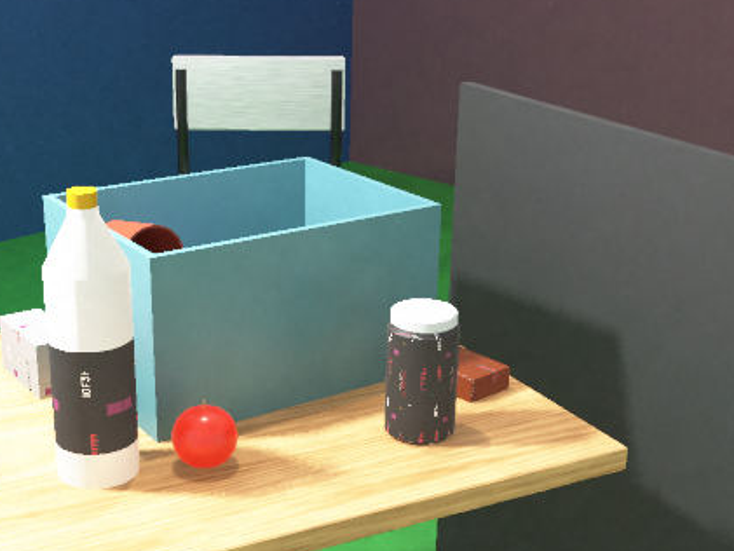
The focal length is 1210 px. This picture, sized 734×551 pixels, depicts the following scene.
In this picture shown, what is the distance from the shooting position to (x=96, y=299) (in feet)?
3.876

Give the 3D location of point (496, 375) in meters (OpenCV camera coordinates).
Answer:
(0.158, 0.123, 1.495)

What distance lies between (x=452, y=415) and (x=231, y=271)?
299 millimetres

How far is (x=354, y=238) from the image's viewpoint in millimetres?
1438

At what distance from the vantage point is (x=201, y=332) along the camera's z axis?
1345 millimetres

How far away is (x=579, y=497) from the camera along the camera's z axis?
5.889 ft

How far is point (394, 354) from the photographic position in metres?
1.340

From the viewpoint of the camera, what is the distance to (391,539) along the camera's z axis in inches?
96.78

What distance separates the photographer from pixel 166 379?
133.4 centimetres

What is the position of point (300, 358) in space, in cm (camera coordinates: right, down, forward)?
(-7.9, 9.9, 144.0)

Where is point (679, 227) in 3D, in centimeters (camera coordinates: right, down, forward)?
(38.9, -5.9, 154.0)

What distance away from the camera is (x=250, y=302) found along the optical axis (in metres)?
1.373

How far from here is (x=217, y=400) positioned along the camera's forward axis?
1383 millimetres

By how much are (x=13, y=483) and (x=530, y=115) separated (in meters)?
0.921

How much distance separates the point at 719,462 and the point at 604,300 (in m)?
0.276
